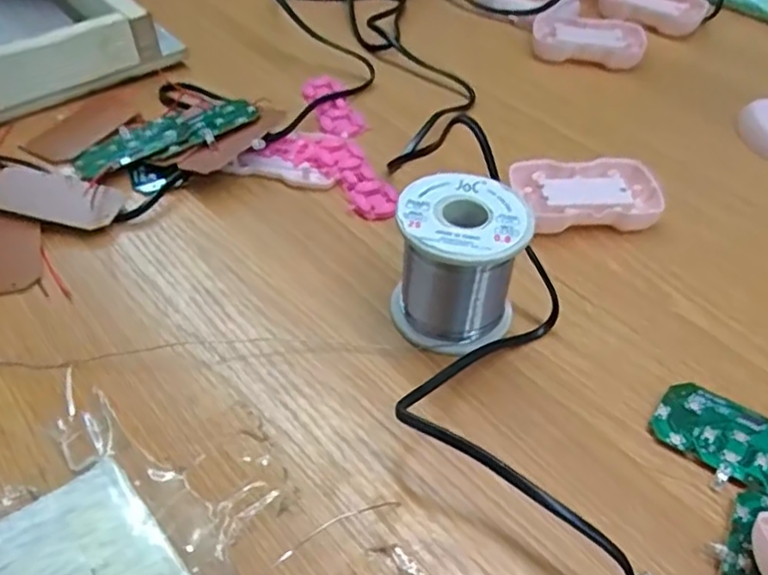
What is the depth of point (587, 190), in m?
0.40
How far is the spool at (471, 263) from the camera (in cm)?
32.8
